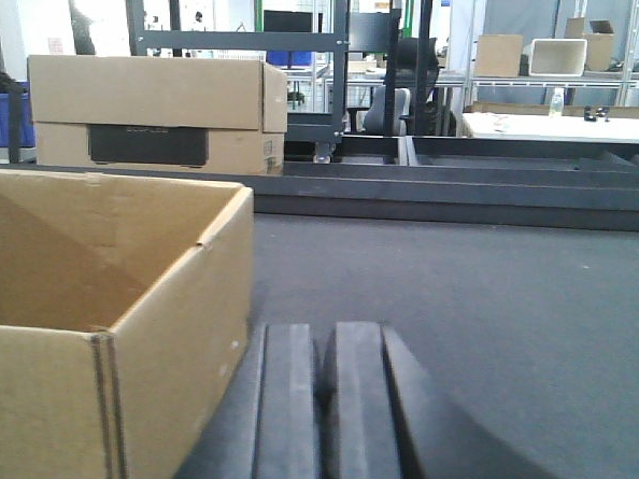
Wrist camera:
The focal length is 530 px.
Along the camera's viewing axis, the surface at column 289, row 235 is 93.2 cm out.
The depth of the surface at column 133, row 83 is 101.6 cm.
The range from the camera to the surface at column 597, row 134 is 209.9 cm.
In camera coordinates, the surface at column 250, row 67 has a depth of 99.1 cm.
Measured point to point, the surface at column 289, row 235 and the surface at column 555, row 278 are 42.7 cm apart.
